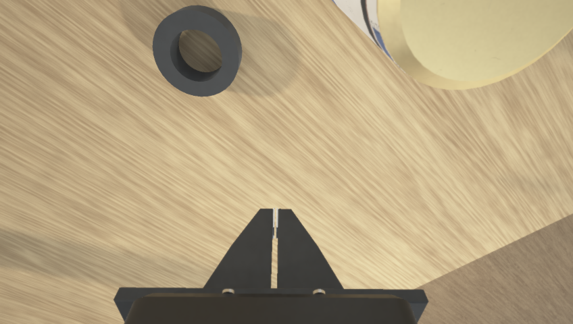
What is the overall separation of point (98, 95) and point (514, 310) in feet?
8.830

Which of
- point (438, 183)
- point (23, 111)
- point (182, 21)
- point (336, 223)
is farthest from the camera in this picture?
point (336, 223)

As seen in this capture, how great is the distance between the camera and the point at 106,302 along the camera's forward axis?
1.246 ft

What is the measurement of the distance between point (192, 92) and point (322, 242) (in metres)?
0.205

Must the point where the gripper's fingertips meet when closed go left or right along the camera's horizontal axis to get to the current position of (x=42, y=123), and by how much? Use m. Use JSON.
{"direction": "left", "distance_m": 0.184}

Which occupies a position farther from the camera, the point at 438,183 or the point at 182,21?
the point at 438,183

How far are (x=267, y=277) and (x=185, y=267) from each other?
247mm

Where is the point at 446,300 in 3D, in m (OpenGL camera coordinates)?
(1.044, -0.907, -1.952)

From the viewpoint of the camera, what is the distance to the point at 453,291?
1894mm

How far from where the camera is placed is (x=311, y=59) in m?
0.208

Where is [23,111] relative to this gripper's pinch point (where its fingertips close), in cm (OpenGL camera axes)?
(-19.4, 6.8, -5.7)

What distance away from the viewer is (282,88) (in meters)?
0.219

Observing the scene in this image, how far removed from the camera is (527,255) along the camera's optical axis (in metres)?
1.690

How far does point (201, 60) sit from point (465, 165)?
235mm

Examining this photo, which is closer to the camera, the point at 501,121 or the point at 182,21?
the point at 182,21

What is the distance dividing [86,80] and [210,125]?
0.091 meters

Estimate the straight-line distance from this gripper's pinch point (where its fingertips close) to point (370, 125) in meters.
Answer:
0.115

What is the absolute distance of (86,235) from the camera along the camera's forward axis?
1.009 ft

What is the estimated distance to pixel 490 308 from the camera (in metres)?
2.017

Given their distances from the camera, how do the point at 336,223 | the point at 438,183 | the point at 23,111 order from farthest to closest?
the point at 336,223 → the point at 438,183 → the point at 23,111

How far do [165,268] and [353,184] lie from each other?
9.21 inches

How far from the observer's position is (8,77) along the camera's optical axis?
212 mm

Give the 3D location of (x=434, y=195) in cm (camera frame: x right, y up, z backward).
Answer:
(14.0, -3.2, -28.2)

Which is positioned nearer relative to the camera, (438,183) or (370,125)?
(370,125)

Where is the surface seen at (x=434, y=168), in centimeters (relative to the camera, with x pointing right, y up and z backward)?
(13.1, -0.6, -26.3)

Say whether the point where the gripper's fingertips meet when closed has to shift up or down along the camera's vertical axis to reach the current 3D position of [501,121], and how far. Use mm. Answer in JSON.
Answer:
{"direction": "up", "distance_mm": 62}

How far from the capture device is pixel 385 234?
31.2 cm
